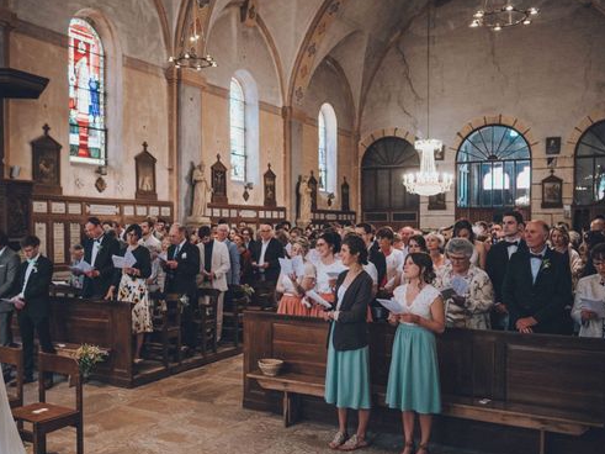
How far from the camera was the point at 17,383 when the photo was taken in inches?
180

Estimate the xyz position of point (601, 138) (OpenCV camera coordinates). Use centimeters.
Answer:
(954, -280, 2005)

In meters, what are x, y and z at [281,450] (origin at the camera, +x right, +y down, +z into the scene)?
(-0.17, 1.83, 4.96)

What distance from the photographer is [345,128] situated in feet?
75.4

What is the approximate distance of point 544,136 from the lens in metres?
20.7

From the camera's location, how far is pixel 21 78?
9.77 meters

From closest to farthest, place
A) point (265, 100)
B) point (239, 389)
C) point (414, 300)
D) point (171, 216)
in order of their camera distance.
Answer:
1. point (414, 300)
2. point (239, 389)
3. point (171, 216)
4. point (265, 100)

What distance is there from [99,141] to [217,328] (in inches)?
256

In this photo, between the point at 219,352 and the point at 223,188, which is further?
the point at 223,188

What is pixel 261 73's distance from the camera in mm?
18272

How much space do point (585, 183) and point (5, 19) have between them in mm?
17452

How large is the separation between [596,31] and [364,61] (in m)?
7.44

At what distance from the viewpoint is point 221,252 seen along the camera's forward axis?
30.8 ft

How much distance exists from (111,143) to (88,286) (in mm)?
6148

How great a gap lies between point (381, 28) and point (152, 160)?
11170 mm

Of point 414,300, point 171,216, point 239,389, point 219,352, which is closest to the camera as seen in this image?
point 414,300

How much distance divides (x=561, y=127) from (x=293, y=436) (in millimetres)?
18068

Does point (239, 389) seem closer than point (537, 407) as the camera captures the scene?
No

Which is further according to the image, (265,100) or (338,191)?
(338,191)

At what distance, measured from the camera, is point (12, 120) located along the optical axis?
11.1 m

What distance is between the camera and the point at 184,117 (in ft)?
48.5

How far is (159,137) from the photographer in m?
14.6

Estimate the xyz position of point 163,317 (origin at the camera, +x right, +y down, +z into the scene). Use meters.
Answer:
(-1.73, 1.13, 7.51)
